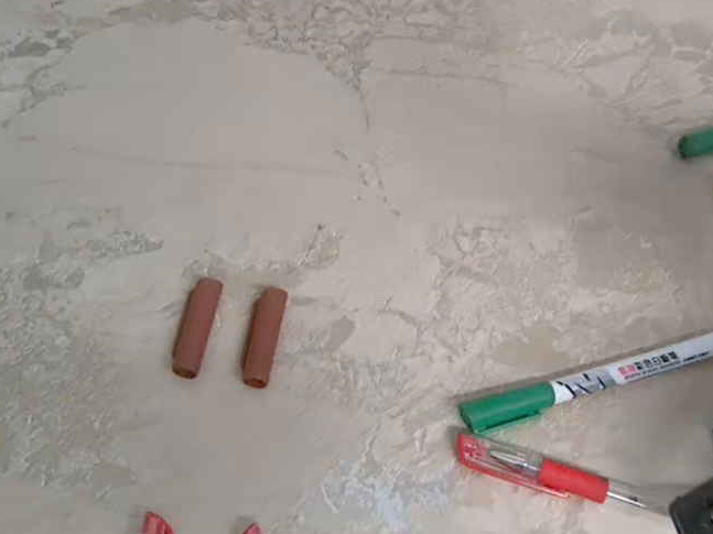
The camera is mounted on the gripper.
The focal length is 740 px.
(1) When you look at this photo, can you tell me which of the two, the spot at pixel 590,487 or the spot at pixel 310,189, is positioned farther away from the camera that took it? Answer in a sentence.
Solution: I think the spot at pixel 310,189.
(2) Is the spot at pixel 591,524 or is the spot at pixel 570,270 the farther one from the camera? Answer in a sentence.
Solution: The more distant is the spot at pixel 570,270.
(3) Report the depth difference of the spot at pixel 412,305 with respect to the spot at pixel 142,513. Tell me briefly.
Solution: Roughly 5.3 cm farther from the camera.
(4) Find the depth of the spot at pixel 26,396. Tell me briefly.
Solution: 31.8 cm from the camera.
